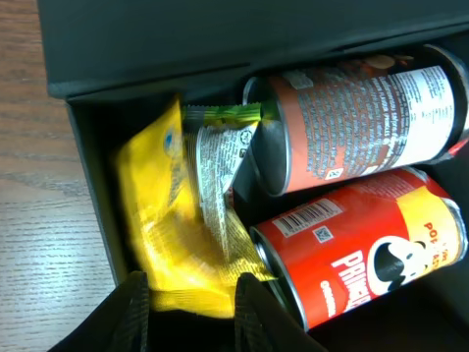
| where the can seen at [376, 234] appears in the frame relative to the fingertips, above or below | above |
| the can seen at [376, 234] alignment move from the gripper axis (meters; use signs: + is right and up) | (0.099, -0.029) |
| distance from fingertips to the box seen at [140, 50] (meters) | 0.089 |
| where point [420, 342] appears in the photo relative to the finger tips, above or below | below |
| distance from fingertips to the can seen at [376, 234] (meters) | 0.123 |
